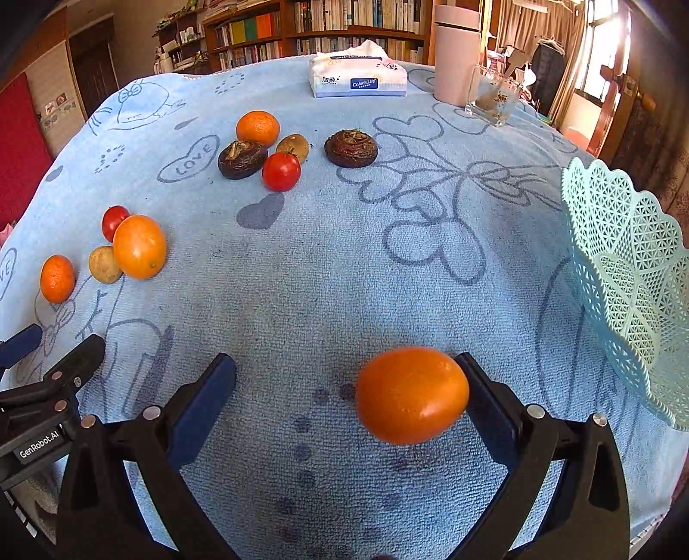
Camera-to-tissue pack at pixel (358, 77) range? Tell me briefly.
10.4 in, roughly.
Camera-to-tomato at pixel (281, 172) range? Answer in a sentence.
It's 6.4 in away.
What's the depth to the smooth orange at pixel (412, 394)? Answer in a sentence.
It's about 2.9 in away.
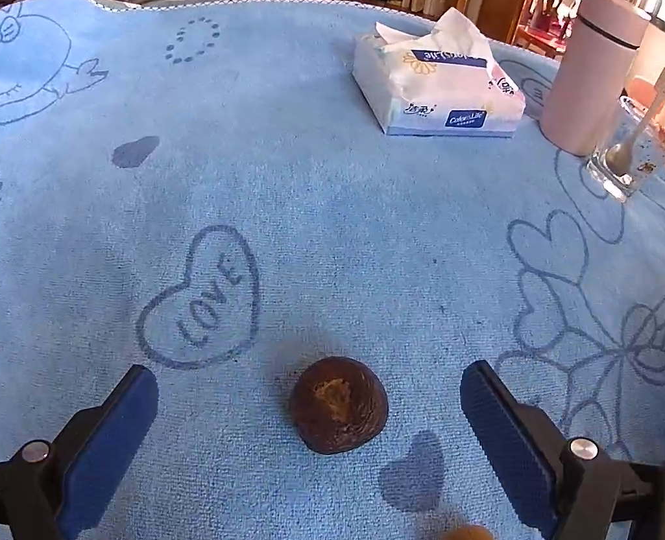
Camera-to-dark brown round fruit at pixel (338, 405) range? Tell me briefly.
5.8 in, roughly.
Camera-to-point at (157, 4) range? Answer in a sentence.
It's 13.5 in away.
What's the depth to the point at (177, 117)? Answer in a sentence.
It's about 10.3 in away.
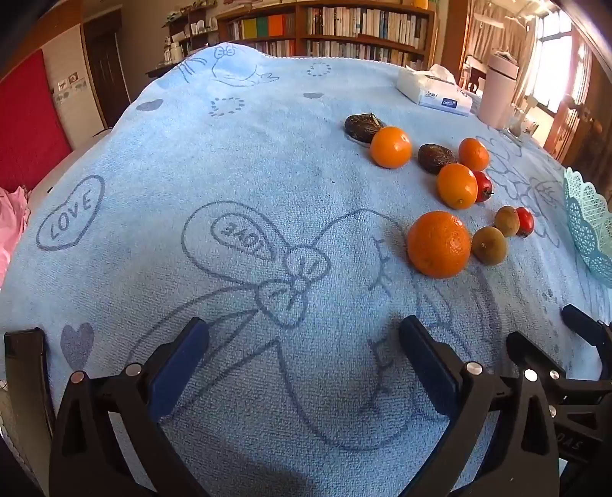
Camera-to-point at (395, 259) range? Tell me briefly.
5.3 in, roughly.
Camera-to-tissue pack at pixel (434, 93) range? Answer in a sentence.
It's 11.0 in away.
What's the depth to the point at (201, 103)? Answer in a sentence.
It's about 9.5 in away.
